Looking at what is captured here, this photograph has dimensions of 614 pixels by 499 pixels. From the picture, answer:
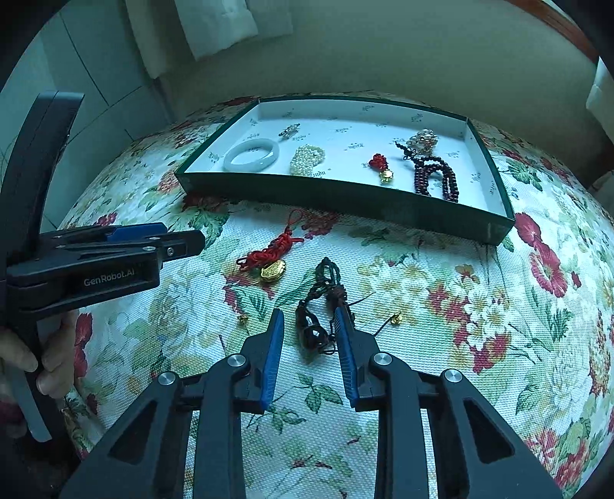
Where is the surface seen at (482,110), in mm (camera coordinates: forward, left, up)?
(361, -408, 346)

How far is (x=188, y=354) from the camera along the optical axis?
143mm

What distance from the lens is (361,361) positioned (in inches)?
3.03

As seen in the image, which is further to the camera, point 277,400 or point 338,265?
point 338,265

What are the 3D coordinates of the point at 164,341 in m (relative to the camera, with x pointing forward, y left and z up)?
(0.149, 0.112, -0.065)

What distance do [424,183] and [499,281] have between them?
0.11 metres

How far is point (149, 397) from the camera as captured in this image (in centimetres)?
5.3

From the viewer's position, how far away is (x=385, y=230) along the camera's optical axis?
18.3 cm

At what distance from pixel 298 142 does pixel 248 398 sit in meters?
0.28

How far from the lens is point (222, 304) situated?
0.16 meters

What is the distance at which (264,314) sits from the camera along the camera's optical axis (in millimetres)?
155

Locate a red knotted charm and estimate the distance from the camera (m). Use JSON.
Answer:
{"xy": [269, 253], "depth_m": 0.173}

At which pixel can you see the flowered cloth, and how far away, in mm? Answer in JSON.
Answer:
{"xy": [441, 307], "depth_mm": 141}

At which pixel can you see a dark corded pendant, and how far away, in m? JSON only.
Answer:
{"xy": [313, 330], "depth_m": 0.133}

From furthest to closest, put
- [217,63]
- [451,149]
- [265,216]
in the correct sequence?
[217,63] → [451,149] → [265,216]

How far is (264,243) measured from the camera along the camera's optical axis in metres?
0.19

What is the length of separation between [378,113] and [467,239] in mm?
227

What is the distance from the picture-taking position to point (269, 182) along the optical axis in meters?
0.19

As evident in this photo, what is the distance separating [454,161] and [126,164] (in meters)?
0.59

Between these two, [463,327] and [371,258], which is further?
[371,258]
